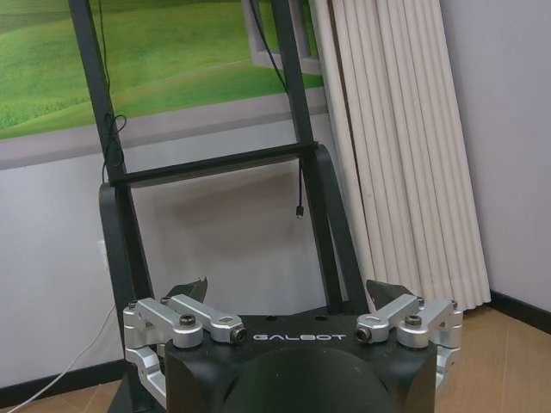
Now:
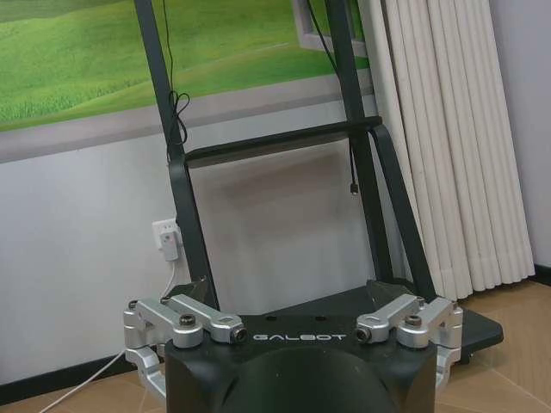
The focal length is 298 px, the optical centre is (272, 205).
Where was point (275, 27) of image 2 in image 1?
[227, 45]
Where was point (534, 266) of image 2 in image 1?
[490, 293]
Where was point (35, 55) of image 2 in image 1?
out of view
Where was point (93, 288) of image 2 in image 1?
[38, 305]
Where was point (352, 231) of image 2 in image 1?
[305, 251]
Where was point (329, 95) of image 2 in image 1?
[282, 113]
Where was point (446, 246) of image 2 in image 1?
[396, 271]
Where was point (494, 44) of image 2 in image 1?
[448, 65]
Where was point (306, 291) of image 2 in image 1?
[257, 311]
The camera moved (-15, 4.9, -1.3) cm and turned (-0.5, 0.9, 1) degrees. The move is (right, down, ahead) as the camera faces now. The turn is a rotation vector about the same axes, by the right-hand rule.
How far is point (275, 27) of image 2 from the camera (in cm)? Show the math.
Match in image 1: (227, 45)
Lens distortion: small
With the camera's turn undone = (227, 45) rotated by (0.5, -0.9, -1) degrees = (219, 42)
Shift in x = 219 - 275 = -56 px
Pixels from centre = 219 - 272 = -53 px
Depth = (focal length * move right - pixels from centre * move ahead) / shift = (298 * (-15) - (-53) * (-1.3)) / (-56) = (-4470 - 68.9) / (-56) = -4538.9 / (-56) = 81.1 cm
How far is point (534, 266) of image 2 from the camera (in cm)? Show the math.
Match in image 1: (490, 293)
Lens distortion: too large to triangulate
Depth by eye: about 81.8 cm
